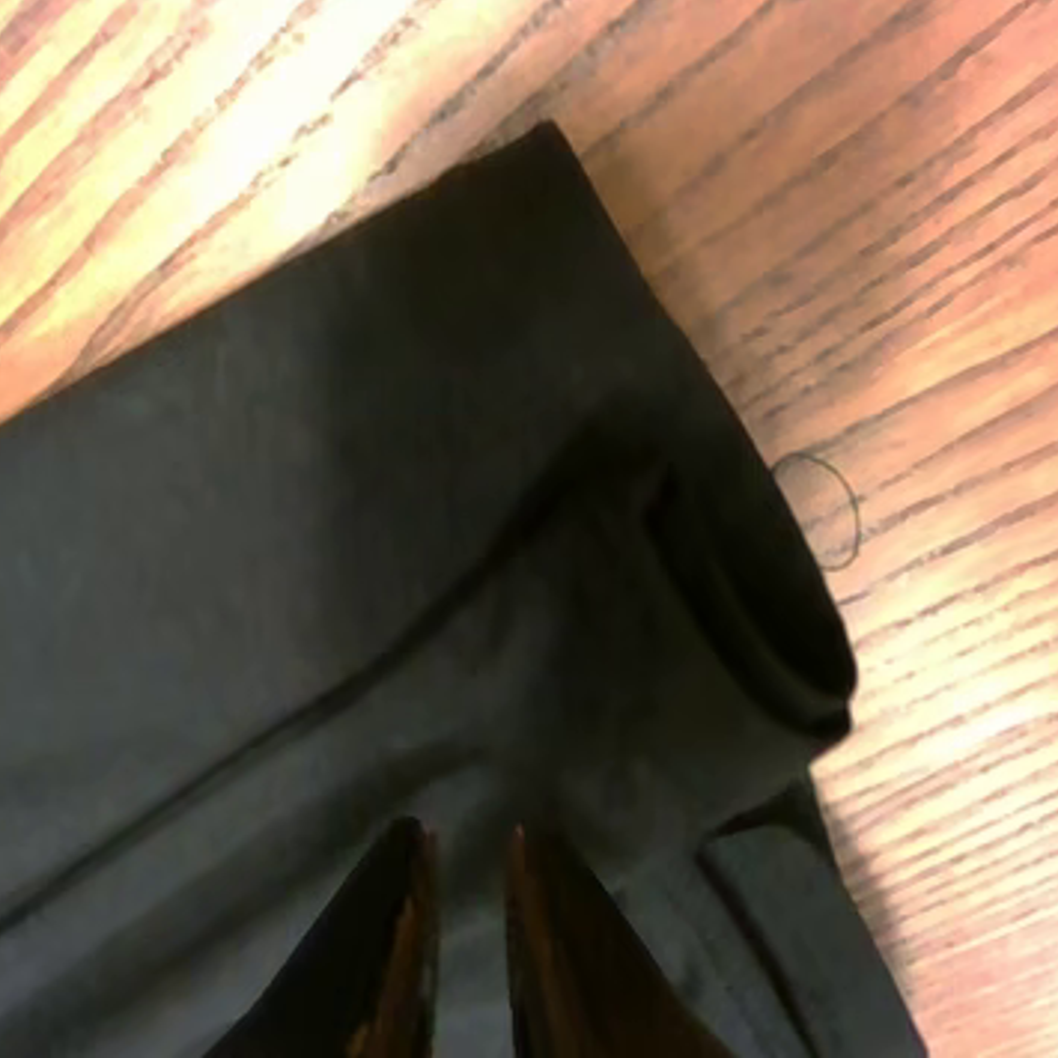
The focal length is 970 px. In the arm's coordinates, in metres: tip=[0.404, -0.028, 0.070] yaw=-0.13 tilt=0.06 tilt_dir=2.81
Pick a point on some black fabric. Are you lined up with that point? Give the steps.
Black fabric: pixel (368, 567)
Where the gripper would land: (495, 546)
Gap right in the image ≈ -0.022 m
Gap up in the image ≈ -0.005 m
Image right, in the arm's axes = (cos(yaw), sin(yaw)) = (cos(-0.13), sin(-0.13)) = (0.992, -0.130)
Image up, in the arm's axes = (-sin(yaw), cos(yaw)) = (0.130, 0.992)
Move = gap right × image right + gap up × image up = -0.022 × (0.992, -0.130) + (-0.005) × (0.130, 0.992) = (-0.022, -0.002) m
New position = tip + move = (0.404, -0.028) + (-0.022, -0.002) = (0.382, -0.030) m
Distance to move = √((-0.022)² + (-0.002)²) = 0.022 m
Lined up (within 0.02 m)? 0.022 ≥ 0.02, so no
